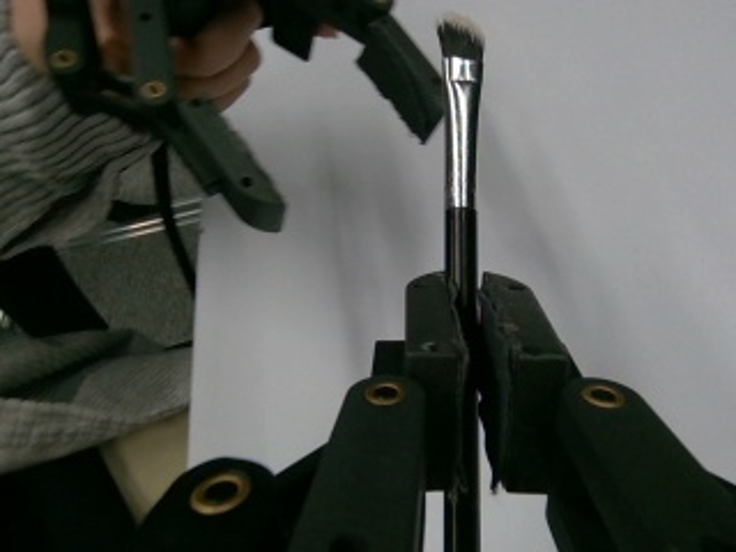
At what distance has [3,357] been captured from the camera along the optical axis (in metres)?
0.355

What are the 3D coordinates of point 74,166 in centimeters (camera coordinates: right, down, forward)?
(-14.8, -5.5, 26.6)

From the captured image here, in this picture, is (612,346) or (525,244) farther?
(525,244)

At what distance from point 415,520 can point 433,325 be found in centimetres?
3.7

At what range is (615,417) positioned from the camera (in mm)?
60

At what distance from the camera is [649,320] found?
216mm

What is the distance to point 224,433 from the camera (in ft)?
0.779

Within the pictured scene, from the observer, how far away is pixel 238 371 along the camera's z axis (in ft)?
0.833

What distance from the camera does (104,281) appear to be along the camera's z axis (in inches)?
45.35

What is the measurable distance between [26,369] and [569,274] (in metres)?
0.357

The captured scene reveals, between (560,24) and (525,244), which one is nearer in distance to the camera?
(525,244)

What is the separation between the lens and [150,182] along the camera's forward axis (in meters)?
1.278

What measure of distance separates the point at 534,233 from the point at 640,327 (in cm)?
7.1

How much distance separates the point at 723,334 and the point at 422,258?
144 millimetres

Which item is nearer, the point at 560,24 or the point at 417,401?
the point at 417,401

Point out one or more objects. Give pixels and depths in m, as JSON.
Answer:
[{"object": "small makeup brush", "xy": [458, 148], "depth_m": 0.095}]

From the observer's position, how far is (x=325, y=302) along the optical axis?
0.264 metres

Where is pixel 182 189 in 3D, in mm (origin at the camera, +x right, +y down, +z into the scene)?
(-441, -207, 1243)
